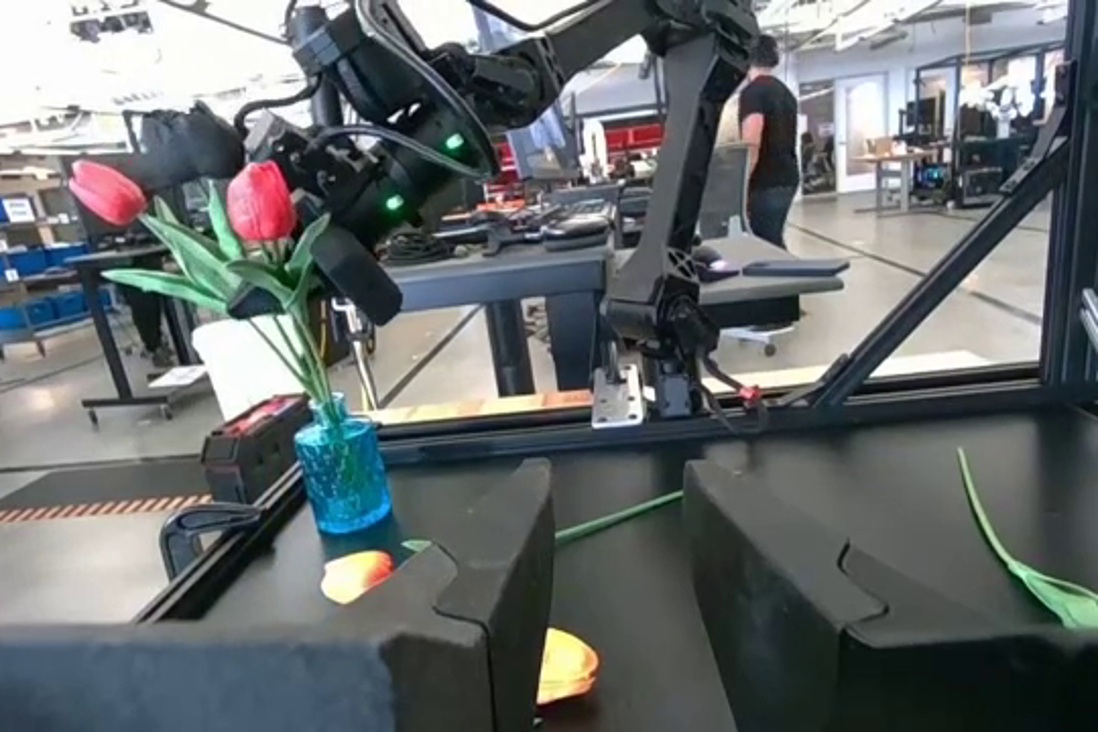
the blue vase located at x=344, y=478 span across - 6.0 cm
